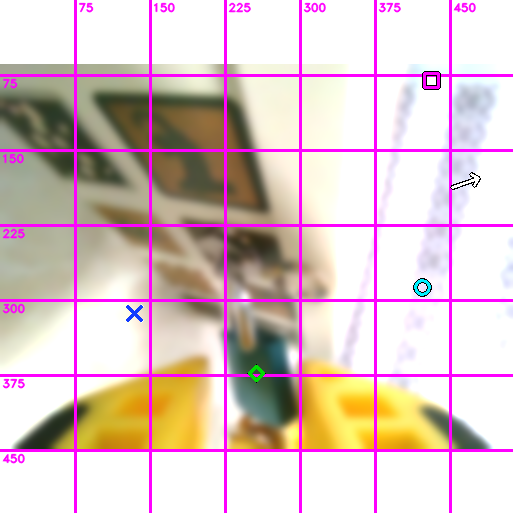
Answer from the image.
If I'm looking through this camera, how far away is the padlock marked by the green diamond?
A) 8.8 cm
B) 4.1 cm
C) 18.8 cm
A)
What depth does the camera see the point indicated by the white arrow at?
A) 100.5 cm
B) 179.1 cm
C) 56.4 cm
C)
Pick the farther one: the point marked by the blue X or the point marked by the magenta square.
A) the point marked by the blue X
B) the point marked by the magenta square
B)
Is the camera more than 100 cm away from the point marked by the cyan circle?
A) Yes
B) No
B)
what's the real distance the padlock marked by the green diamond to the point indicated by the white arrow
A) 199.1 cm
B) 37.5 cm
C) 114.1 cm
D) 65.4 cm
D)
